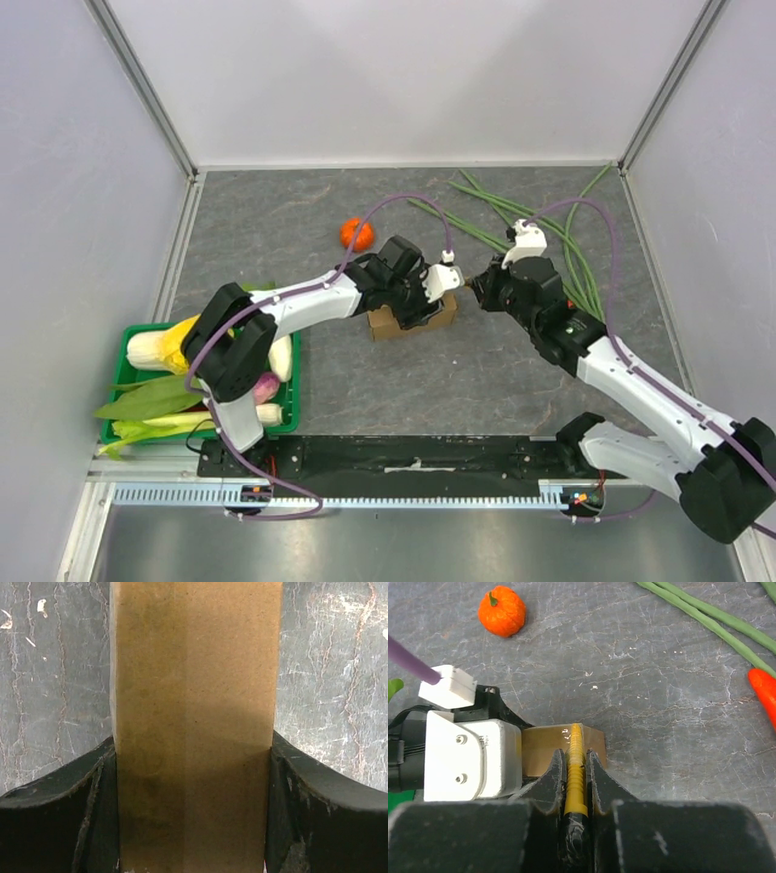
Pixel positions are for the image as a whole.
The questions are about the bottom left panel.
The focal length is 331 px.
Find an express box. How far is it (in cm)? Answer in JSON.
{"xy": [194, 696], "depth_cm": 10.1}
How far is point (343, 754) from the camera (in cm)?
19.8
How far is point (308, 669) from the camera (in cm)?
19.1
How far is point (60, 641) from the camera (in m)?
0.199
